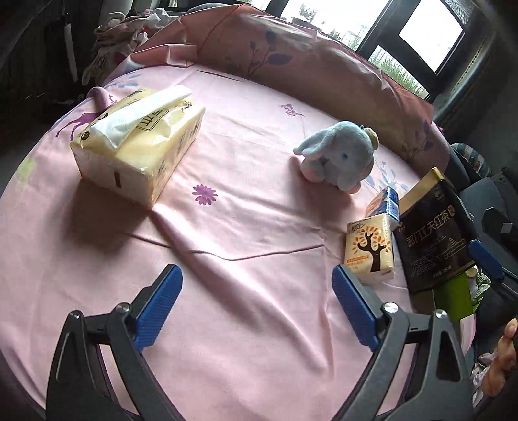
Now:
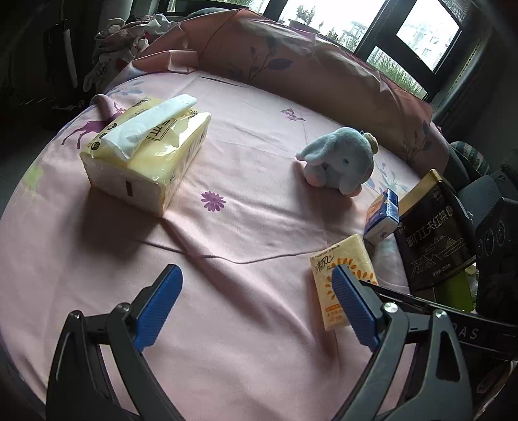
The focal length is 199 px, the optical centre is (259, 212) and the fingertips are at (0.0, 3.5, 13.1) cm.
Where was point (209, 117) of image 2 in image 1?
[204, 109]
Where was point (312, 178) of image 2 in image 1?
[309, 173]
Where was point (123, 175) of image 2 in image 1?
[110, 165]
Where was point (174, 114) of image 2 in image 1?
[167, 105]
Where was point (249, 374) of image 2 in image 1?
[240, 376]
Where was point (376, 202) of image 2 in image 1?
[376, 200]
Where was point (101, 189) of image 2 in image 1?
[91, 180]
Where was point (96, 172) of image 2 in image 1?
[86, 163]
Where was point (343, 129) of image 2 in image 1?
[343, 123]
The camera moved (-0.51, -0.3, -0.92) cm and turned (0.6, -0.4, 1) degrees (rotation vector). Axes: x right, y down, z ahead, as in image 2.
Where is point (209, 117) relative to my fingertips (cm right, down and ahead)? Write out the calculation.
In image 1: (204, 109)
Lens distortion: too large to triangulate
Estimated depth ≈ 20.4 cm
Right of the camera ≈ -5.7 cm
Down from the camera ≈ -10.9 cm
Offset = (right, down, depth) − fingertips = (-5.7, -10.9, 20.4) − (0.0, 3.5, 13.1) = (-5.7, -14.4, 7.3) cm
Is that point where the fingertips would close? no
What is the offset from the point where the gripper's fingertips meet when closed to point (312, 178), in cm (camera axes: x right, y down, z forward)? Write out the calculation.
In image 1: (309, 173)
Lens distortion: small
Corrected for the turn = (309, 173) rotated by (-0.6, 0.4, -1) degrees = (310, 174)
Parallax in y = 174 − 178 = -4 px, too small to triangulate
Estimated depth ≈ 25.3 cm
Right of the camera ≈ 7.0 cm
Down from the camera ≈ -4.4 cm
Offset = (right, down, depth) − fingertips = (7.0, -4.4, 25.3) − (0.0, 3.5, 13.1) = (7.0, -7.9, 12.2) cm
Is that point where the fingertips would close? no
